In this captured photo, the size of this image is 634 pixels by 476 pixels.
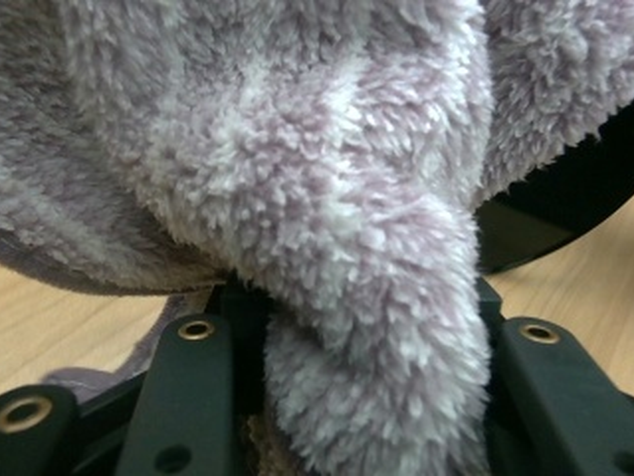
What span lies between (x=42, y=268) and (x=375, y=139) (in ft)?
0.208

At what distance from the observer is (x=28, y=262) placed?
0.075m

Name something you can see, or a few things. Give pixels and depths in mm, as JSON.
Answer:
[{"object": "towel", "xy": [296, 199], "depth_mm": 61}]

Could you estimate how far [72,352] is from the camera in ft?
0.513

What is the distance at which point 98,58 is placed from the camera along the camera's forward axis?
6.4 centimetres

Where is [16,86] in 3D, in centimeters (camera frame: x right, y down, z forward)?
(-4.8, -2.4, 6.7)

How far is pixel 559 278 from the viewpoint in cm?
24.0

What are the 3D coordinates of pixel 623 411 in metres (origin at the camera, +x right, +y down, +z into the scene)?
(0.036, 0.021, 0.052)

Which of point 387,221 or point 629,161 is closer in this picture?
point 387,221

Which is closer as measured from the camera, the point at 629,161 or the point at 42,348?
the point at 42,348

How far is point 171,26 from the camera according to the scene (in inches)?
2.58

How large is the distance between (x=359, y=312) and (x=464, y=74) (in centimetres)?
4.0

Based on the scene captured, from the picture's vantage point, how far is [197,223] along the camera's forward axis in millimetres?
67

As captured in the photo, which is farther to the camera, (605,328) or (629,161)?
(605,328)

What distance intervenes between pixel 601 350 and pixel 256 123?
0.216m

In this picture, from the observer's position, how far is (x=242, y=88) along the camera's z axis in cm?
6.7

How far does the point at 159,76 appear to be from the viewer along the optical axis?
0.067 meters
